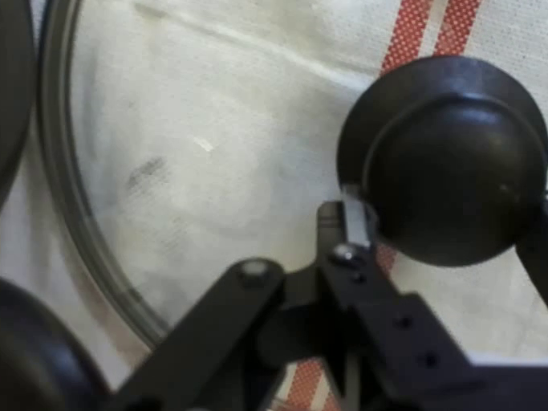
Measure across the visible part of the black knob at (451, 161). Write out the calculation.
Physical span ≈ 5.7 cm
Opposite edges: (387, 74), (512, 244)
Span in the image = √((512 - 387)² + (244 - 74)²) = 211 px
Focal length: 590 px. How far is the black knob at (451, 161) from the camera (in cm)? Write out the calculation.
Distance = focal length · physical span / span in the image = 590 · 5.7 / 211 = 15.9 cm
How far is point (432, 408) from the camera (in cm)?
7.6
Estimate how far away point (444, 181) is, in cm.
15.0
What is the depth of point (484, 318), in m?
0.226
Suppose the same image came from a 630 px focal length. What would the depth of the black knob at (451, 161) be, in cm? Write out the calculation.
Distance = focal length · physical span / span in the image = 630 · 5.7 / 211 = 17.0 cm
